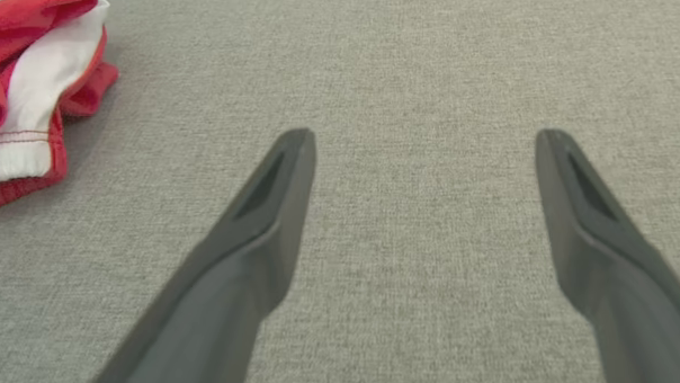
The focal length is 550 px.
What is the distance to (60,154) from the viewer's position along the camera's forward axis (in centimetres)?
23.9

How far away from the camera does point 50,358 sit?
196 millimetres

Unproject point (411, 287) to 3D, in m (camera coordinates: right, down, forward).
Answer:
(0.024, 0.032, 0.189)

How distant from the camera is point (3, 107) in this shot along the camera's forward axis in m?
0.216

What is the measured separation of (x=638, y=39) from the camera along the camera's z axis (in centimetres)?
26.3

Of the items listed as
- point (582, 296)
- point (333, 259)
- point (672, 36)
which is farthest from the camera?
point (672, 36)

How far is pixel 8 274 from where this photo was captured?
22.2 centimetres

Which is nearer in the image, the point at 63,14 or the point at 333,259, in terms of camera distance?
the point at 333,259

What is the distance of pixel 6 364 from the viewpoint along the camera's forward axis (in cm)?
19.7

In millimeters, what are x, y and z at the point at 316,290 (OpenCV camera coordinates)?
(-7, 33, 194)

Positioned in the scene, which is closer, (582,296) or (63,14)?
(582,296)

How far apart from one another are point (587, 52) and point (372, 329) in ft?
0.589

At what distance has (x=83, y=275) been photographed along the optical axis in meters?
0.215

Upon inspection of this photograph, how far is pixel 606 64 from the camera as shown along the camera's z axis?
25.1cm

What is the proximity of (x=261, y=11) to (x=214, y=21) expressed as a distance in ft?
0.097

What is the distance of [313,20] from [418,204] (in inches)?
6.39

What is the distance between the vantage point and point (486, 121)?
9.29 inches

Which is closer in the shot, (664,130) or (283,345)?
(283,345)

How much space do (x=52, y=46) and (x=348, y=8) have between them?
0.160 metres

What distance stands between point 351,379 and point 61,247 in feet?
0.414

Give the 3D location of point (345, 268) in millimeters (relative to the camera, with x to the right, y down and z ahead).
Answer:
(2, 27, 198)

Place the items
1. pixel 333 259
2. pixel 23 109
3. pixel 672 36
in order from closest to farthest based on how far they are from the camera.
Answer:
pixel 333 259, pixel 23 109, pixel 672 36

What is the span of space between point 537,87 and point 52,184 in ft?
0.721
